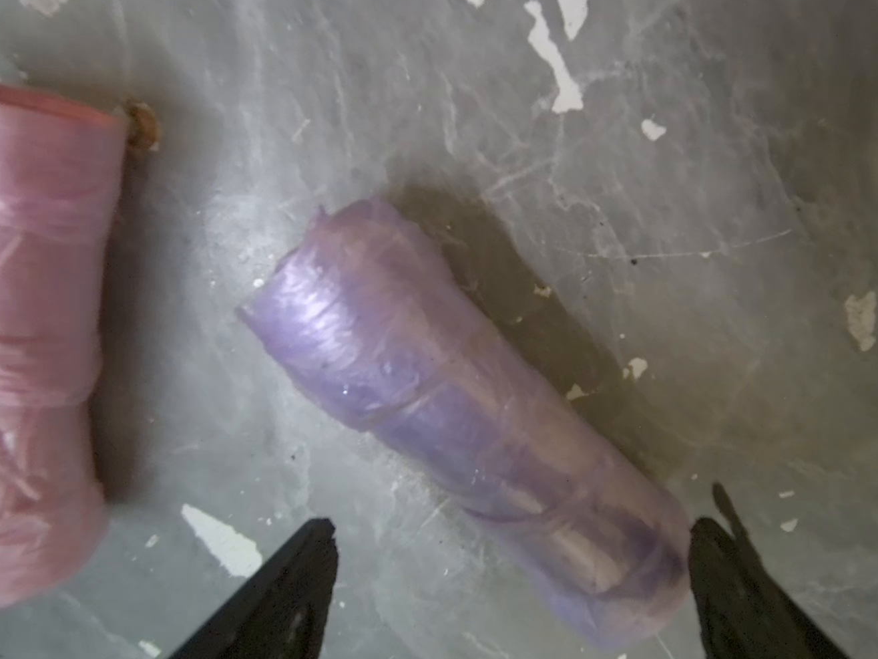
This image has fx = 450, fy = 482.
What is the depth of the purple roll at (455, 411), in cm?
9.7
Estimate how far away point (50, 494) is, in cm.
9.8
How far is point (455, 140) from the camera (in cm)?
10.9
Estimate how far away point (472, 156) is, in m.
0.11
